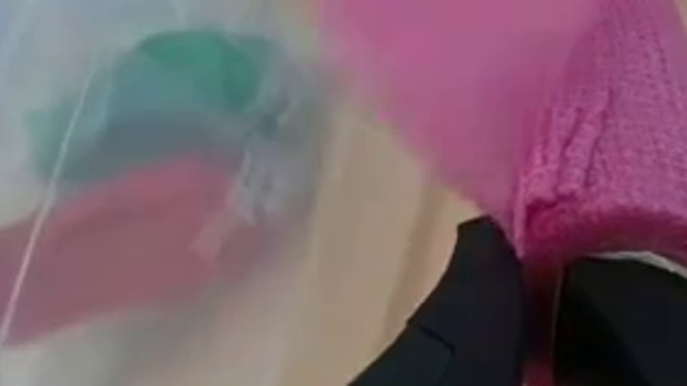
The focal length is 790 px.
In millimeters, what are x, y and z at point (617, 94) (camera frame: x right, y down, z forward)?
(36, -13, 101)

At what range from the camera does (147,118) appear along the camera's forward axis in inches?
11.72

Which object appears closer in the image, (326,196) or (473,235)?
(473,235)

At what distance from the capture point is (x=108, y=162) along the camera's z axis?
0.296m

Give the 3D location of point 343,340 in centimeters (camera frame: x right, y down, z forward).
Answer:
(0.1, 5.1, 28.0)

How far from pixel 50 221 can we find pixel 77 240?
0.040 feet

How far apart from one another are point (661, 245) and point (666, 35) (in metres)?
0.038

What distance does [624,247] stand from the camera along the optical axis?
0.291 feet

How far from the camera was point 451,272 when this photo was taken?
0.088 m

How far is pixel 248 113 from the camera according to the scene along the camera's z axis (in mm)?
310

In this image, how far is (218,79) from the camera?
30.6 centimetres

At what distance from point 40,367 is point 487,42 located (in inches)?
11.16

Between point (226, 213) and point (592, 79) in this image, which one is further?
point (226, 213)

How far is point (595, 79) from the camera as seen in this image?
0.104 meters

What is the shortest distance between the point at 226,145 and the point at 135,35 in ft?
0.170

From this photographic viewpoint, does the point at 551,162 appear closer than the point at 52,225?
Yes

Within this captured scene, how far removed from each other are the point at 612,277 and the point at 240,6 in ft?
0.869

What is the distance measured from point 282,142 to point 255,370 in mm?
87

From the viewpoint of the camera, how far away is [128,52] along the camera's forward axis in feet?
0.980

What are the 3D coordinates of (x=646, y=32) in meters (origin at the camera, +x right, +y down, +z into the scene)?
(0.044, -0.023, 0.109)

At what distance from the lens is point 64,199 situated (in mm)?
297
